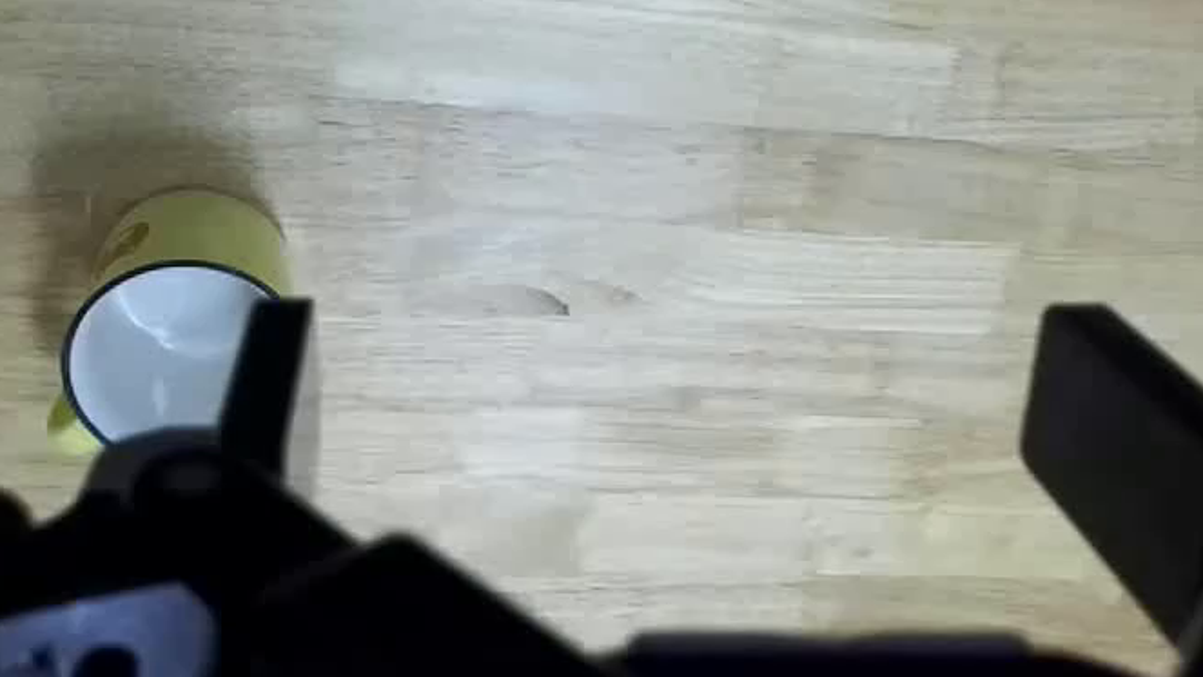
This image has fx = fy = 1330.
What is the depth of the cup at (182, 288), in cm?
54.4
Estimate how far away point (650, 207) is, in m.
0.62
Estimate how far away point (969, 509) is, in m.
0.71
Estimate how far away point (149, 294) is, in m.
0.59
